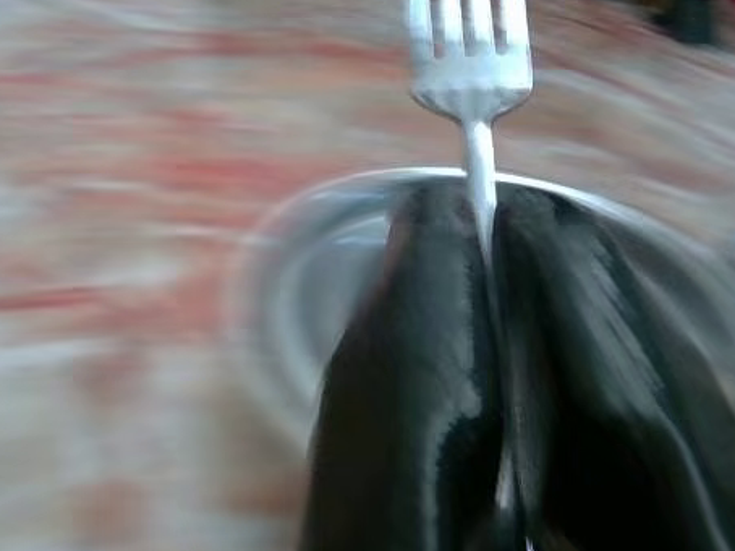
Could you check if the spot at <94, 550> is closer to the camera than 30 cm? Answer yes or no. Yes
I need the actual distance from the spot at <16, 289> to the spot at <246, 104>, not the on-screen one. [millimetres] The real-world distance between the spot at <16, 289> and the spot at <246, 104> is approximately 212 mm.
